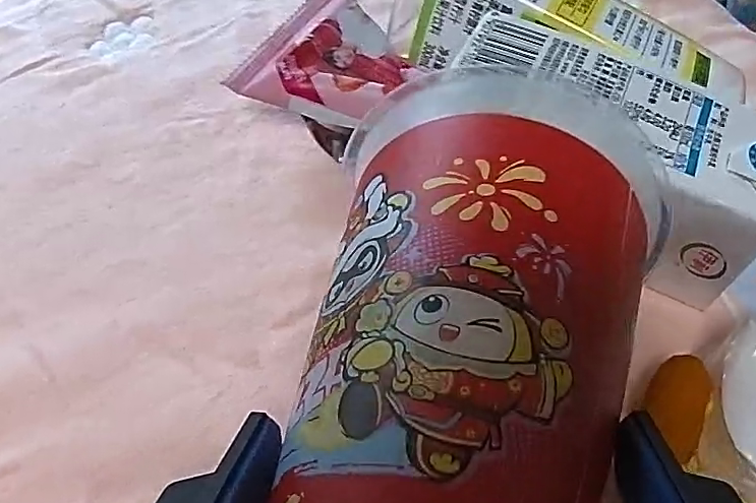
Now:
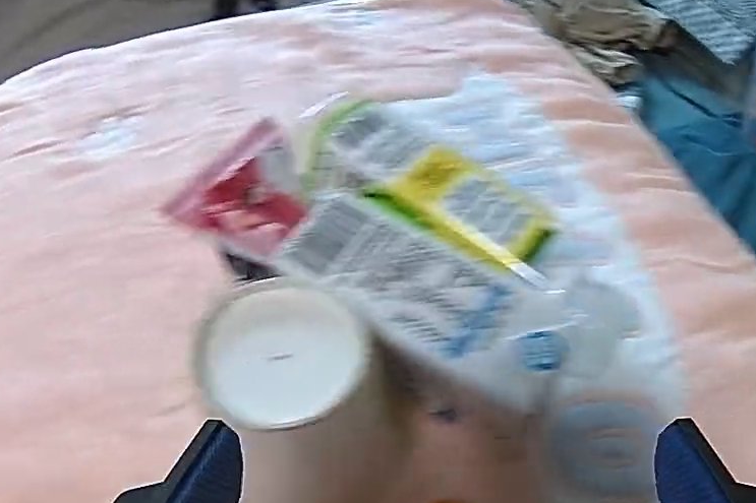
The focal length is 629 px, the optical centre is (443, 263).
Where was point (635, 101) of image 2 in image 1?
out of view
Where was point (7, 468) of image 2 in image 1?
[72, 443]
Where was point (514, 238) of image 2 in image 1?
[679, 62]
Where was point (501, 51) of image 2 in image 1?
out of view
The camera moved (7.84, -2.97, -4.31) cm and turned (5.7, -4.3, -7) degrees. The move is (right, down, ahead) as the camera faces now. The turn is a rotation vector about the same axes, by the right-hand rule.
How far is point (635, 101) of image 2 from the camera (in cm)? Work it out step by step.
Same point in image 1: out of view, so can't triangulate
Depth by eye ≈ 92.6 cm
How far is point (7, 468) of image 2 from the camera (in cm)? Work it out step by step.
Same point in image 1: (72, 443)
Lens distortion: too large to triangulate
Depth by eye ≈ 21.8 cm
